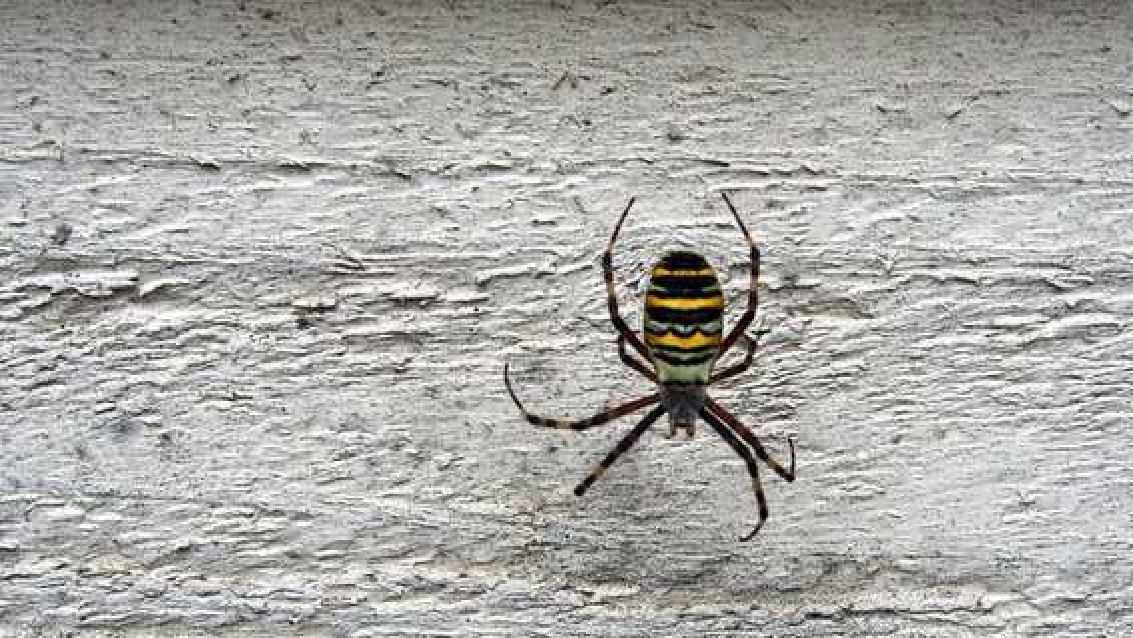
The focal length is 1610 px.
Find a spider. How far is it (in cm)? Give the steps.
Pixel: (679, 357)
Edge pixels: (723, 194), (743, 537)
Apparent size = sqrt((743 - 723)^2 + (537 - 194)^2) = 344 px
Actual size ≈ 3.9 cm
Distance = focal length * actual size / apparent size = 1610 * 3.9 / 344 = 18.3 cm
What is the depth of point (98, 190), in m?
0.185
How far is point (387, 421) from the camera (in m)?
0.193
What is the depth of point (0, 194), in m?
0.184
